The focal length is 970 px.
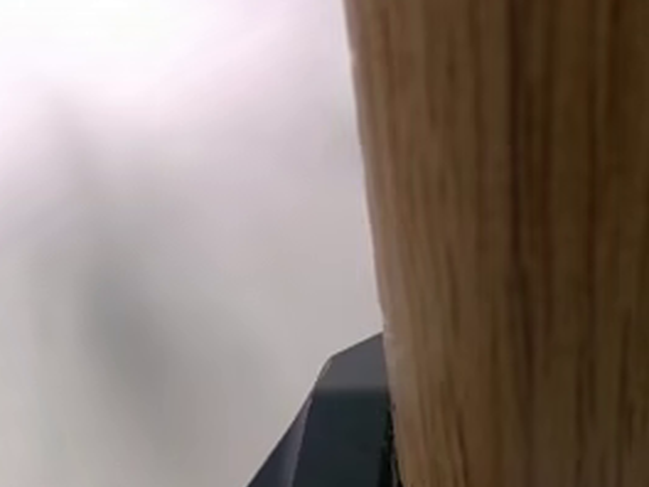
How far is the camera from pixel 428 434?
0.058 meters

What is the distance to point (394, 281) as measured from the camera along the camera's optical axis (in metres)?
0.055

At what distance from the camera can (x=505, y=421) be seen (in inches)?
2.12

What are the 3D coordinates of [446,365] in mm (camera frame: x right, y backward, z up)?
(7, -54, -7)

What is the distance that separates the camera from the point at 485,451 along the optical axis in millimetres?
56

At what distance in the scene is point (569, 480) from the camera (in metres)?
0.055

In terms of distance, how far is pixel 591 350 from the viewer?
50 millimetres

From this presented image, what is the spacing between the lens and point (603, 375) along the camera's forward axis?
0.051m

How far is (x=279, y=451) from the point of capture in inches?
2.76

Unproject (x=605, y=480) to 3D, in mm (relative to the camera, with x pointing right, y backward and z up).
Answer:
(16, -54, -14)

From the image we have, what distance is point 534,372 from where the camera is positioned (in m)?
0.052

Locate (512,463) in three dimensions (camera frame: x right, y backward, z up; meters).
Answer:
(0.011, -0.055, -0.013)
